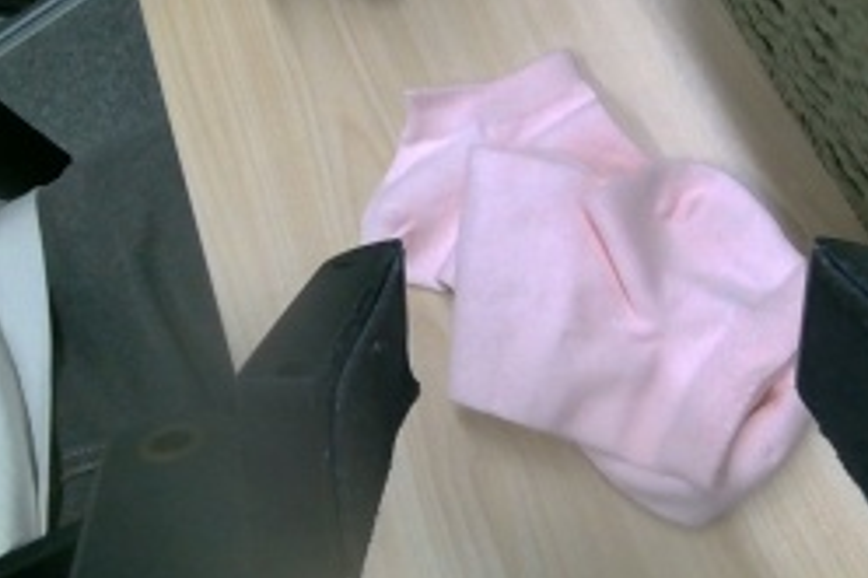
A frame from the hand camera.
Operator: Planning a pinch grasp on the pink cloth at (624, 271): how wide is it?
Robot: 9.8 cm
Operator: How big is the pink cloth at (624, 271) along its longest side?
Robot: 16.1 cm
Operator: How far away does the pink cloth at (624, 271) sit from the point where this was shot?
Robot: 23.0 cm
